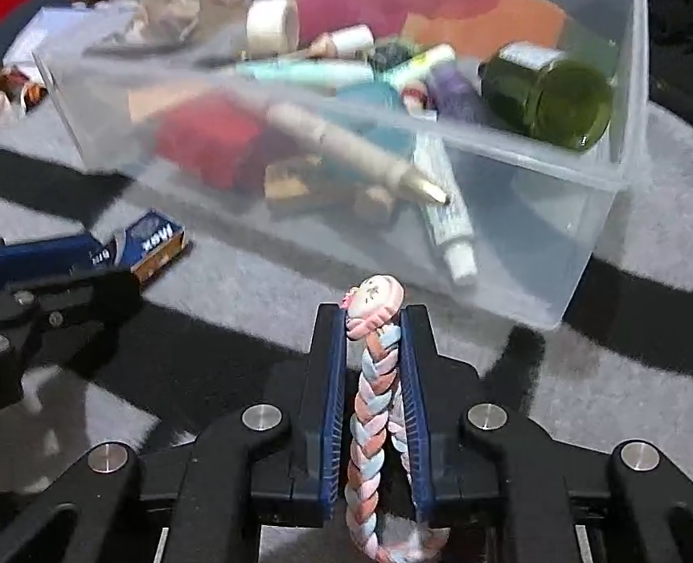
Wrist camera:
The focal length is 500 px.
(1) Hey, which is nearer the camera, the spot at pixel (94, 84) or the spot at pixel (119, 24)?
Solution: The spot at pixel (94, 84)
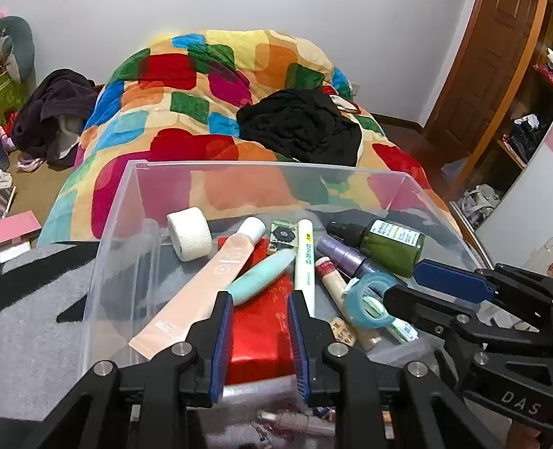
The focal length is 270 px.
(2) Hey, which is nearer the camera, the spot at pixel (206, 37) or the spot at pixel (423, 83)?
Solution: The spot at pixel (206, 37)
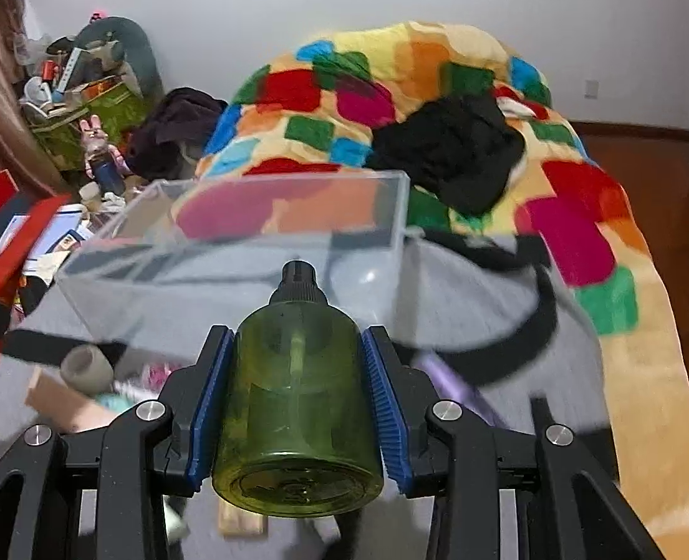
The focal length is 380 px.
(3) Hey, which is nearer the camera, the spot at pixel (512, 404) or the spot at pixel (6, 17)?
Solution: The spot at pixel (512, 404)
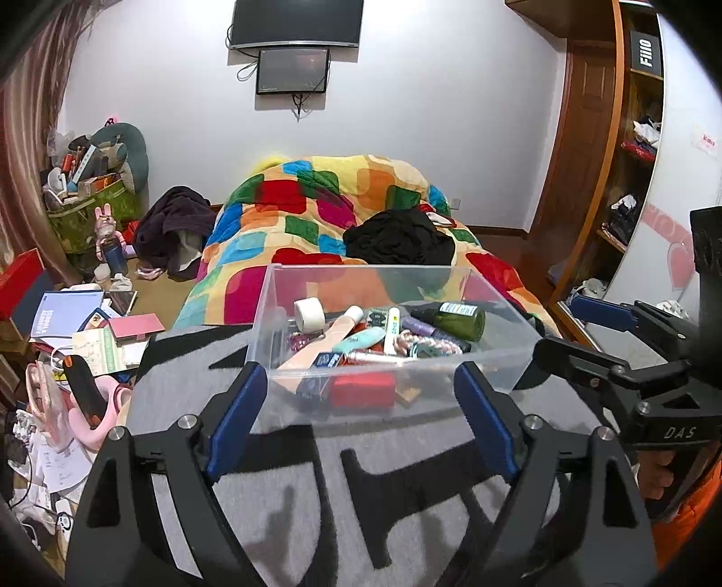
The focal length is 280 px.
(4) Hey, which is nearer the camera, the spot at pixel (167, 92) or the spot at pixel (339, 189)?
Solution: The spot at pixel (339, 189)
